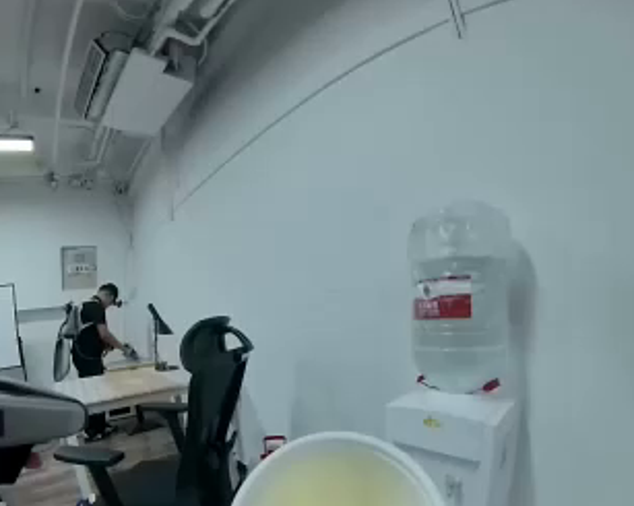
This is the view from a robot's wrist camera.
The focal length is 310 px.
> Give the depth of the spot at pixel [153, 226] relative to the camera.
Approx. 317.0 centimetres.
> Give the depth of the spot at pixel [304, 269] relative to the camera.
Approx. 145.2 centimetres.
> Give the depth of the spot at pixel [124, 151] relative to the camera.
Approx. 335.2 centimetres.
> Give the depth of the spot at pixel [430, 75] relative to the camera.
Approx. 110.2 centimetres.
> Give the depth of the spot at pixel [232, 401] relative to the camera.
Approx. 111.4 centimetres.
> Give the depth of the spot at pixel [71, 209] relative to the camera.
Approx. 348.2 centimetres.
